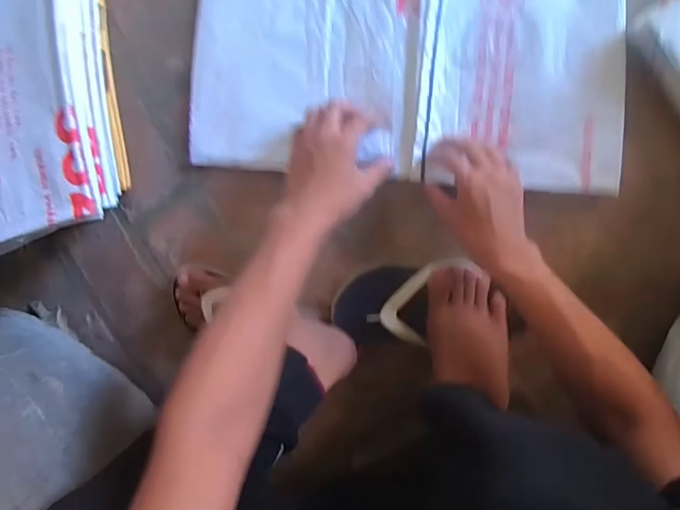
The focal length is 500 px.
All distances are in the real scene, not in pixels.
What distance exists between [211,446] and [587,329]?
33.0cm

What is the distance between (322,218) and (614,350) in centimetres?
29.7

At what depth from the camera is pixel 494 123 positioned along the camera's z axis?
0.551 meters

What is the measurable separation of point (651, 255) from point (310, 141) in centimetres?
46.3

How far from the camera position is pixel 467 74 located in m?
0.545

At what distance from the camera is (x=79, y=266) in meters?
0.666

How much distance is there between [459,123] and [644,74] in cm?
25.5

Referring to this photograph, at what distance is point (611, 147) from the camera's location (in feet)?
1.730

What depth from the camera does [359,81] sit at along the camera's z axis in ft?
1.815

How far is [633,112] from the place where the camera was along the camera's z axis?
530 millimetres

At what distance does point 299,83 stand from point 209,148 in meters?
0.137

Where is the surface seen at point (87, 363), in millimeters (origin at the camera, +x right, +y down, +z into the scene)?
(-353, 160, 611)

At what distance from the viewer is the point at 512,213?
1.646ft

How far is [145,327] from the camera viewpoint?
2.182ft

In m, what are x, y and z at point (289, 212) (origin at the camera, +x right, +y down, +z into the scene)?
(-0.048, -0.040, 0.469)

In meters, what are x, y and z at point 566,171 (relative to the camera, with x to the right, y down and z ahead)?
(0.270, -0.096, 0.541)

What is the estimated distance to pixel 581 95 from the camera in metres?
0.522

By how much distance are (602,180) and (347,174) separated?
1.028 feet
